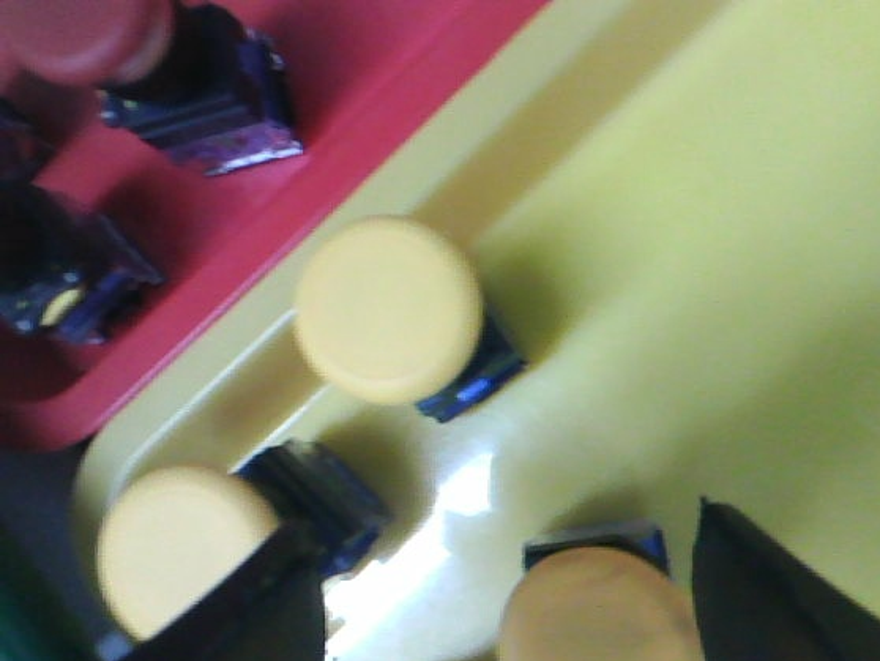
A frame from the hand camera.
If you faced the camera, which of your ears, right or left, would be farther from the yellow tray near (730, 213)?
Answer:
right
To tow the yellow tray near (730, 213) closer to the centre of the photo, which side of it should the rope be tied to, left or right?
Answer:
left
